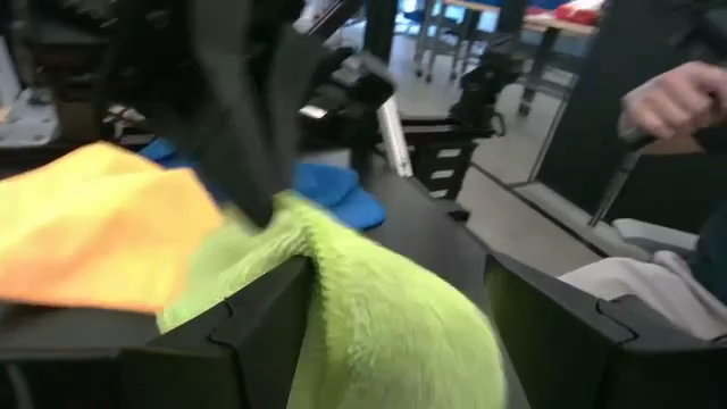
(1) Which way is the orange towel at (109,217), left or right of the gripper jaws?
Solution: Left
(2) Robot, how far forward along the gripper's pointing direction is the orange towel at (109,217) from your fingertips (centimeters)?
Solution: 15.2 cm
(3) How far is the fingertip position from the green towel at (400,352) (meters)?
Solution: 0.024 m
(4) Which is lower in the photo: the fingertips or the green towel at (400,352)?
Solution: The green towel at (400,352)
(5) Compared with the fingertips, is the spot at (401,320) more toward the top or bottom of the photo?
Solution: Bottom
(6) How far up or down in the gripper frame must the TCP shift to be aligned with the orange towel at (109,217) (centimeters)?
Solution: Down 4.2 cm
